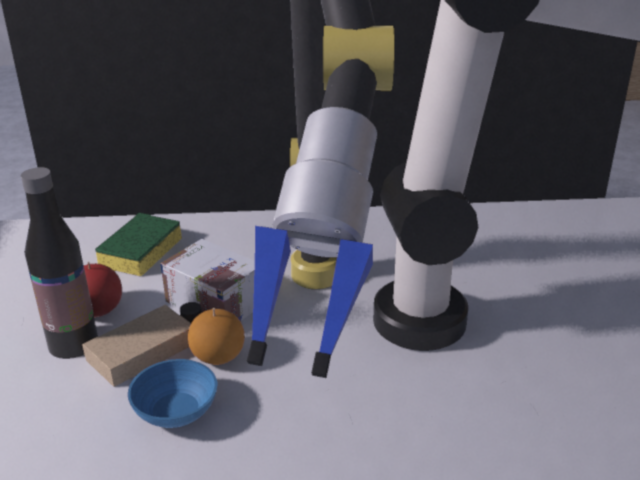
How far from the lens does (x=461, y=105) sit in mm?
778

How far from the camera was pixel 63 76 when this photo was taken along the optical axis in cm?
137.1

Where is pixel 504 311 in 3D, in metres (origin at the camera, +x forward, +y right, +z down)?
(0.980, 0.238, 0.092)

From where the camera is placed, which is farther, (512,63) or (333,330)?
(512,63)

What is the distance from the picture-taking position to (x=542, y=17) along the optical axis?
75.6cm

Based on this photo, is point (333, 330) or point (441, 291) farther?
point (441, 291)

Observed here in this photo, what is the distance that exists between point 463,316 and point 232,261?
298mm

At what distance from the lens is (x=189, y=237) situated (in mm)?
1148

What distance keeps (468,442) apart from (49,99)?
100.3 centimetres

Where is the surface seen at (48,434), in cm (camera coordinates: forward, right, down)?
(80.1, -28.7, 20.5)

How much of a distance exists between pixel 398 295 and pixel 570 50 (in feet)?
2.41

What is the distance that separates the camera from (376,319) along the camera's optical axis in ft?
3.07

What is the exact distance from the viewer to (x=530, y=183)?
1539 mm

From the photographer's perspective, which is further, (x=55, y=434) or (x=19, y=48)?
(x=19, y=48)

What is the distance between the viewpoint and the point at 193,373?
85.1cm

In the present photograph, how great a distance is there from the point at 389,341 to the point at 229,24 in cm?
69.9

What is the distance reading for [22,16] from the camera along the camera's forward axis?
131.3cm
